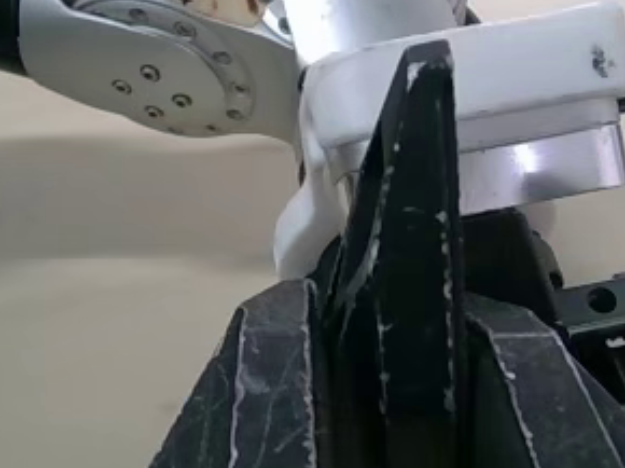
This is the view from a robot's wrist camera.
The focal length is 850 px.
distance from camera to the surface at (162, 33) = 8.5 inches
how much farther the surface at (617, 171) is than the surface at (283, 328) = 1.8 inches
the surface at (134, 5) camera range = 8.3 inches
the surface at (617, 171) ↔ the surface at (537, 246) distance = 1.1 inches
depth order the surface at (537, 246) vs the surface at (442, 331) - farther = The surface at (537, 246)
